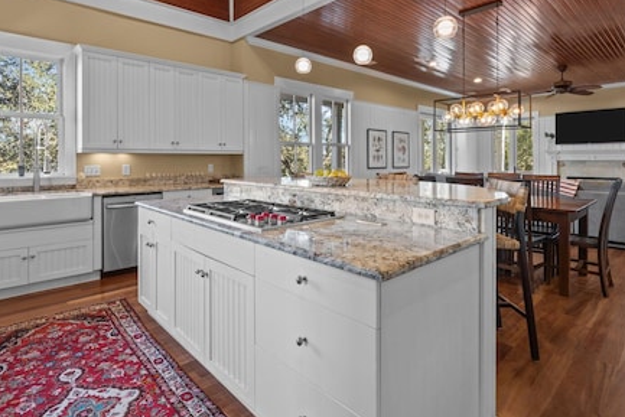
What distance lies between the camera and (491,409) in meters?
1.84

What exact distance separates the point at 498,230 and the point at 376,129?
4.80m

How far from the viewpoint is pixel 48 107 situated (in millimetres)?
4146

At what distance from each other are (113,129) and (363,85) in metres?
4.57

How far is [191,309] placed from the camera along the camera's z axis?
2.33 meters

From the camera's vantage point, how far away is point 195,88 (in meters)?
4.78

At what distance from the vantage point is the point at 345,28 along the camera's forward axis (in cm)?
489

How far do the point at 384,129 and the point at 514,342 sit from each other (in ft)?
18.4

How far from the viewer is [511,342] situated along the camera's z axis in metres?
2.63

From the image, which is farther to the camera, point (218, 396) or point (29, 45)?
point (29, 45)

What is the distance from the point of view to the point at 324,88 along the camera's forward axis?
20.8ft

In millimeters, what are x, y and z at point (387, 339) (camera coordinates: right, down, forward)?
(240, 408, 1256)

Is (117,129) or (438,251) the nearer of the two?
(438,251)

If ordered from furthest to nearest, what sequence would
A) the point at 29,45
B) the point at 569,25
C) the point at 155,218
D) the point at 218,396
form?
the point at 569,25 > the point at 29,45 > the point at 155,218 > the point at 218,396

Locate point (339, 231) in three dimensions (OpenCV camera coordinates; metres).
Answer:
(0.13, 0.10, 1.84)

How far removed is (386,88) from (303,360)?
706 cm

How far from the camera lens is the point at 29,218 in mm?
3453

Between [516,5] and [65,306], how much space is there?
5.43 meters

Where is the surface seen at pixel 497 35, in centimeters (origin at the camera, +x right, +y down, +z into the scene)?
(261, -245, 512)

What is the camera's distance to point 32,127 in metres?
4.08

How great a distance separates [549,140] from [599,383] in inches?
352

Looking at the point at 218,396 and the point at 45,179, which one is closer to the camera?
the point at 218,396

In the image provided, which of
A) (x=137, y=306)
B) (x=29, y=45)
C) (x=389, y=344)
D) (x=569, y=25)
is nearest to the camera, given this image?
(x=389, y=344)
